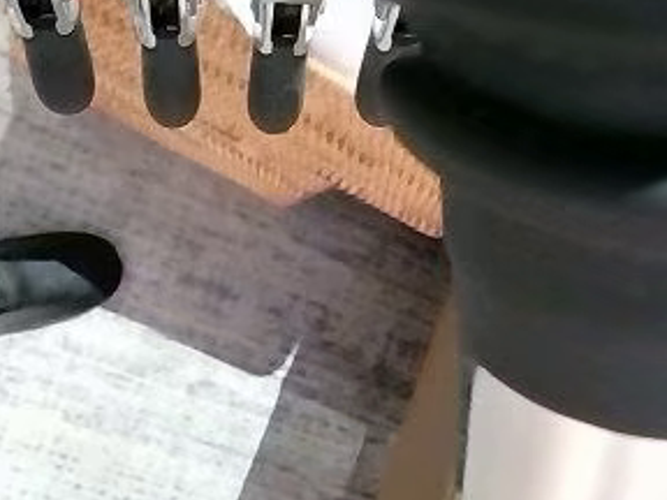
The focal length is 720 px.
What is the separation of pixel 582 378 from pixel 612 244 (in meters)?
0.01

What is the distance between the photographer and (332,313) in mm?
628

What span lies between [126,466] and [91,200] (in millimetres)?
210

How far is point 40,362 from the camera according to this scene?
51.2 centimetres

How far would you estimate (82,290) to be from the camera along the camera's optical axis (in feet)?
1.69

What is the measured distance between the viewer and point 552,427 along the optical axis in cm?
7.2

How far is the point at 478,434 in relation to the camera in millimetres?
80

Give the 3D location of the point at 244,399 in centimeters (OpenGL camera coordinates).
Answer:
(-7.4, -12.3, -58.2)

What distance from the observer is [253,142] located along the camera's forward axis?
1.634 feet

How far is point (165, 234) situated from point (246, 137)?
4.79 inches

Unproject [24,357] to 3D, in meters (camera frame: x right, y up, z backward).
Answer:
(-0.232, -0.081, -0.507)

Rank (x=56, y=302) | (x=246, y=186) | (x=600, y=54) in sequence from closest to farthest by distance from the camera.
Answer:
(x=600, y=54) < (x=56, y=302) < (x=246, y=186)

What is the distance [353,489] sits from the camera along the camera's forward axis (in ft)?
2.02

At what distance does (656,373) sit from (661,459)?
0.01m

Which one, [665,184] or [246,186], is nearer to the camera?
[665,184]

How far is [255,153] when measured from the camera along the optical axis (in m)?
0.52

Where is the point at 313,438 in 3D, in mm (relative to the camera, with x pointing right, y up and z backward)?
(-18, -159, -606)

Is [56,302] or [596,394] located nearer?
[596,394]

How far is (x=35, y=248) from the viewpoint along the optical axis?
1.622 ft

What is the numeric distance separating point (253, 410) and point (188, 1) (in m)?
0.47

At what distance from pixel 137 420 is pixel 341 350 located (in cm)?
18.6

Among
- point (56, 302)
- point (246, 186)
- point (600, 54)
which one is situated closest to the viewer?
point (600, 54)

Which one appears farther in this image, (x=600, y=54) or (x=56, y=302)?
(x=56, y=302)
